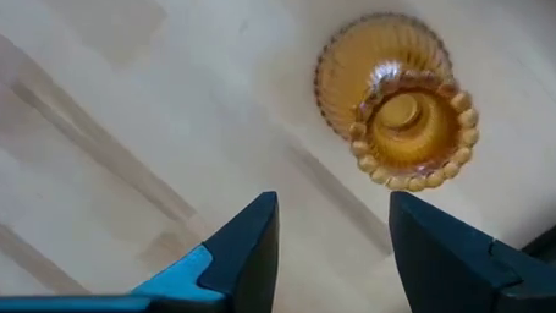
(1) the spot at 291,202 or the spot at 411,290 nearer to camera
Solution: the spot at 411,290
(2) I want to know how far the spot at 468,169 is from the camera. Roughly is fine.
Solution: 211 mm
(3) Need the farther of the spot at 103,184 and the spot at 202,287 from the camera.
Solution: the spot at 103,184
